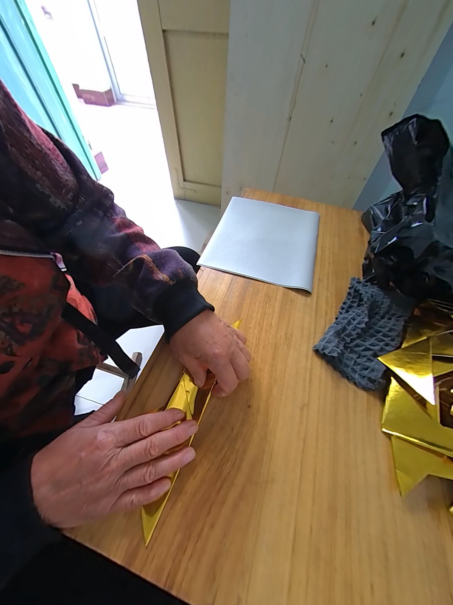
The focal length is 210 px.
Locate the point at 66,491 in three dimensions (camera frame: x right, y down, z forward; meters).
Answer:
(-0.139, 0.164, 0.179)

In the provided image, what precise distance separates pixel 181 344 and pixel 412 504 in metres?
0.291

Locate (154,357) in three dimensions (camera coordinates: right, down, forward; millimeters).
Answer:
(-100, 76, 286)

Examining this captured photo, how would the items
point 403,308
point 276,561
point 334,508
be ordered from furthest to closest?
point 403,308, point 334,508, point 276,561

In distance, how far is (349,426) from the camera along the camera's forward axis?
0.250 meters

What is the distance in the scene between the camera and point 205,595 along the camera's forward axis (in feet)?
0.569

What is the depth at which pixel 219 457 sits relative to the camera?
22.8 cm

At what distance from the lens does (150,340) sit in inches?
29.59

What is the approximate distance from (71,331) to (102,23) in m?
2.678

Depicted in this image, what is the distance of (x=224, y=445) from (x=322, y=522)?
116 mm

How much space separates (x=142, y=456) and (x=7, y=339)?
0.162 m

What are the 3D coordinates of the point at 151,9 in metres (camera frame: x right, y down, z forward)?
(-0.252, -0.984, 0.692)

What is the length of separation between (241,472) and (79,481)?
0.155 meters

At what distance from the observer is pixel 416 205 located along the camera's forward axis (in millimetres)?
363

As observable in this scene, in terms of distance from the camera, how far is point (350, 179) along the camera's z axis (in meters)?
0.819

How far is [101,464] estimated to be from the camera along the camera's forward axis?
190 mm

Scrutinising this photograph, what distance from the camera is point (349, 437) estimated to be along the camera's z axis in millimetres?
244

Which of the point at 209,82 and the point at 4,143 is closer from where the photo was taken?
the point at 4,143

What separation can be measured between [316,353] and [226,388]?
0.148 metres

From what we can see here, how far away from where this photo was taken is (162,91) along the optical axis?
857mm

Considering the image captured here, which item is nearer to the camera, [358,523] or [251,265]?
[358,523]

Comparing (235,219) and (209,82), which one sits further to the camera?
(209,82)

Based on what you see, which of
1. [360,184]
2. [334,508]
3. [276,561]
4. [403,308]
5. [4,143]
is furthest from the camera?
[360,184]
